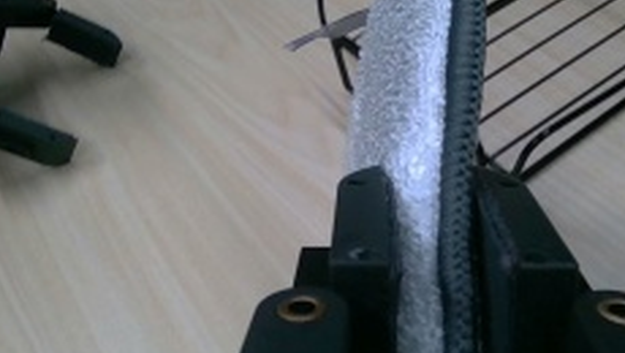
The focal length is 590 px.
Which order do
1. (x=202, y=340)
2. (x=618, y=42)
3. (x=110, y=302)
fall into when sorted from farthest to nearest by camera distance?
(x=618, y=42) > (x=110, y=302) > (x=202, y=340)

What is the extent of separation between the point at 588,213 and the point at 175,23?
0.289 m

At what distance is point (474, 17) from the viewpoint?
0.101 metres

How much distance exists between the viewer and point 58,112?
14.58 inches

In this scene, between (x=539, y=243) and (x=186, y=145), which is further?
(x=186, y=145)

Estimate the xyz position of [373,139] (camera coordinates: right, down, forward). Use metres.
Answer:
(0.012, -0.007, 0.118)

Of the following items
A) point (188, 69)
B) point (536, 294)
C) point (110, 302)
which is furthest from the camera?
point (188, 69)

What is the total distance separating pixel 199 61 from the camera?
0.371 m

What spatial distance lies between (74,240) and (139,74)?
0.121 m

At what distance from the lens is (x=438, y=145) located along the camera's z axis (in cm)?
9.4

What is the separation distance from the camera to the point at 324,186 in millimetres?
285

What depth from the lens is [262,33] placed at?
14.77 inches

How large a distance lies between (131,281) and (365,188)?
20.7 cm

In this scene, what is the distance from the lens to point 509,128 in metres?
0.281

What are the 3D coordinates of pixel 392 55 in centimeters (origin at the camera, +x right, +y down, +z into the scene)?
(1.7, -2.5, 12.3)

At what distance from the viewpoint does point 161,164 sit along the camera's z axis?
32.1 centimetres

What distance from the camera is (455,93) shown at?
9.6 cm

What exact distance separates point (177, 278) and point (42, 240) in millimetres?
83

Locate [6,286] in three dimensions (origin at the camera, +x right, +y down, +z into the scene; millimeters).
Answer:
(-143, 52, 292)

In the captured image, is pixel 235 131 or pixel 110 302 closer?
pixel 110 302

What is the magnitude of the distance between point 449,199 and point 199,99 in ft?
0.902

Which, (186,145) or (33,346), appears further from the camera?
(186,145)

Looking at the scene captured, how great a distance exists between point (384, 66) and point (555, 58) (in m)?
0.215
